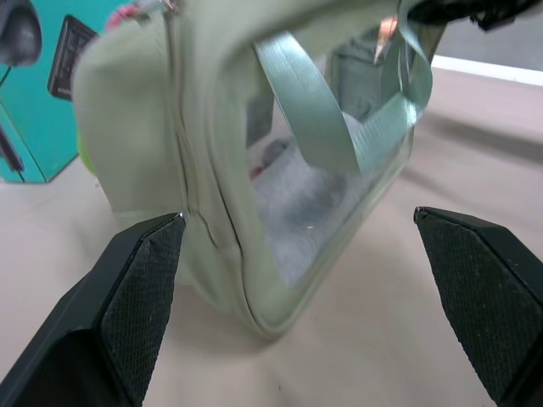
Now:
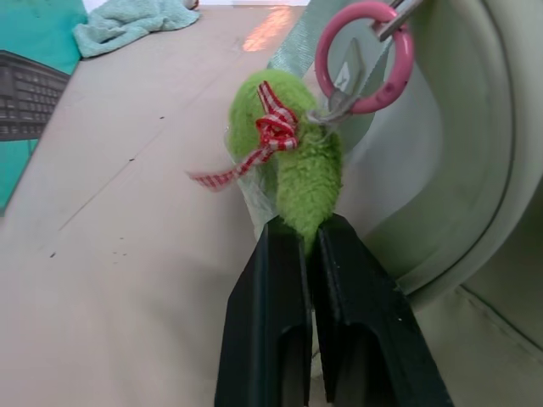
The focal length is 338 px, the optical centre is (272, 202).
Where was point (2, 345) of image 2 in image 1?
[41, 225]
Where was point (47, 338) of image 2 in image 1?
[64, 228]
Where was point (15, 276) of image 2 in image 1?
[64, 193]
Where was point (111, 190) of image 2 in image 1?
hidden
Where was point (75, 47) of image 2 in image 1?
hidden
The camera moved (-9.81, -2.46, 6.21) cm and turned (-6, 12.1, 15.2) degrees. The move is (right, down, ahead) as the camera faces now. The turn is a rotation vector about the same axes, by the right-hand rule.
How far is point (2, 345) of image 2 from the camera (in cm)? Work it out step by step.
In image 1: (41, 225)
Lens distortion: small
With the camera's turn undone = (41, 225) rotated by (6, -12.1, -15.2) degrees = (-65, 272)
Disparity in y = 272 - 345 = -73 px
Pixels from centre = 272 - 202 = 70 px
Depth = (focal length × move down - pixels from centre × move ahead) / disparity = (338 × (-2.46) - 70 × 6.21) / (-73) = (-831.48 - 434.7) / (-73) = -1266.18 / (-73) = 17.3 cm
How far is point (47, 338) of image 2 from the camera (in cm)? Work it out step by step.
In image 1: (64, 228)
Lens distortion: small
With the camera's turn undone = (64, 228) rotated by (6, -12.1, -15.2) degrees = (-34, 267)
Disparity in x = -34 - 47 = -81 px
Pixels from centre = -34 - 272 = -306 px
Depth = (focal length × move right - pixels from centre × move ahead) / disparity = (338 × (-9.81) - (-306) × 6.21) / (-81) = (-3315.78 - (-1900.26)) / (-81) = -1415.52 / (-81) = 17.5 cm
